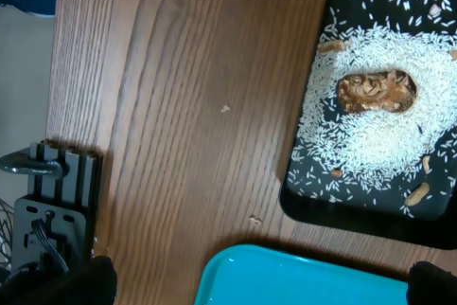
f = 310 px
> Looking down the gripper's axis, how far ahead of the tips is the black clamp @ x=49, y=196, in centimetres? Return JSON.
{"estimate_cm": 18.0}
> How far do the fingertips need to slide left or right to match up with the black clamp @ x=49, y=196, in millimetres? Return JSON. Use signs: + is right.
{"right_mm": -207}
